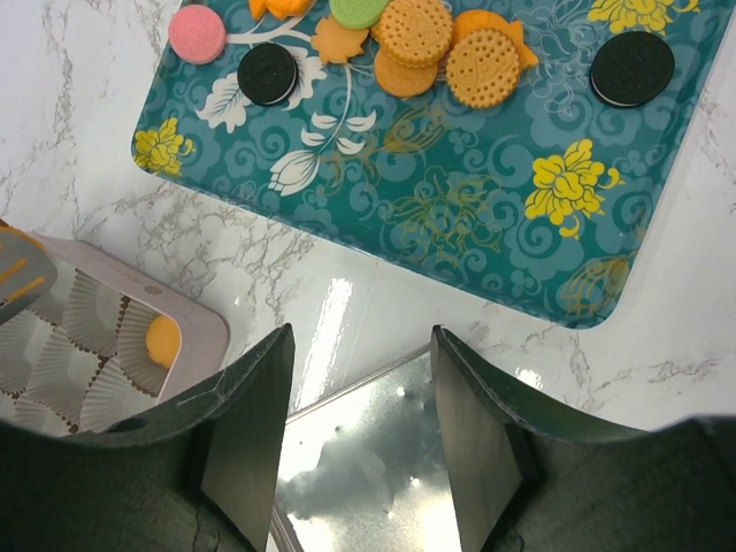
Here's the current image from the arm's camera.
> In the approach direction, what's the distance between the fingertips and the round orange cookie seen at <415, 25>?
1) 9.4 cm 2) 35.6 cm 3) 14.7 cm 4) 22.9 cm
4
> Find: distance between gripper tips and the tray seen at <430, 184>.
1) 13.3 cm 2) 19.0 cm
2
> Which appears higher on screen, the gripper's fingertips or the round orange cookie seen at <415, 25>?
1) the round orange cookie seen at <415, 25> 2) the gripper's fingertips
1
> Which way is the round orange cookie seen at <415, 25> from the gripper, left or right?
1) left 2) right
2
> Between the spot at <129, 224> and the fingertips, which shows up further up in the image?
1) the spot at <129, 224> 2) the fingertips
1
